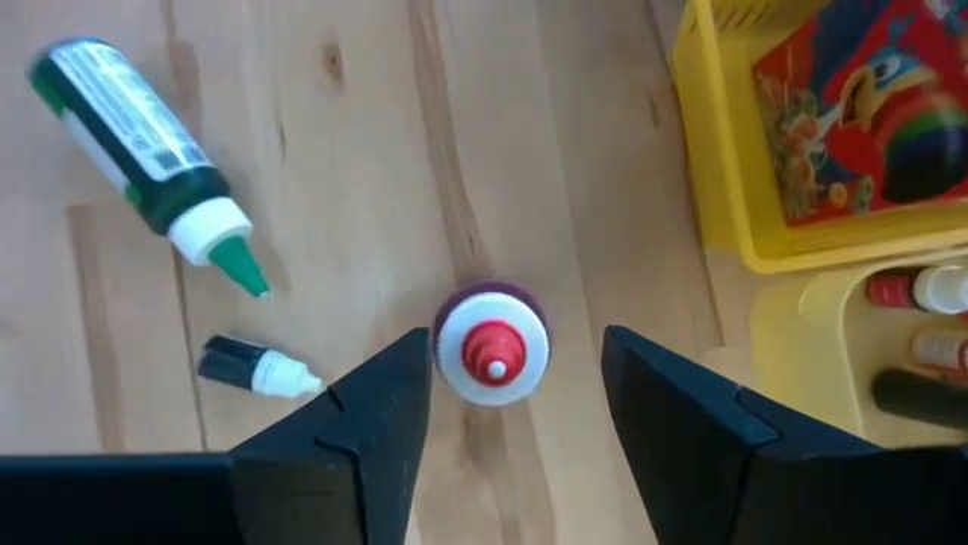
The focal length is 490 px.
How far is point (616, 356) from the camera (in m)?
0.10
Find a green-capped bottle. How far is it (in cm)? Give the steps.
Position in the image: (136, 141)
Edge pixels: (56, 44), (262, 294)
Span in the image = sqrt((262 - 56)**2 + (294 - 44)**2) = 324 px
Real span ~ 12.0 cm
Depth = focal length * real span / span in the image = 490 * 12.0 / 324 = 18.1 cm
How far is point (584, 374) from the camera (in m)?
0.21
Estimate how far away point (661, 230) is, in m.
0.21
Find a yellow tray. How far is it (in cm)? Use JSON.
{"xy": [734, 29], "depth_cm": 20.7}
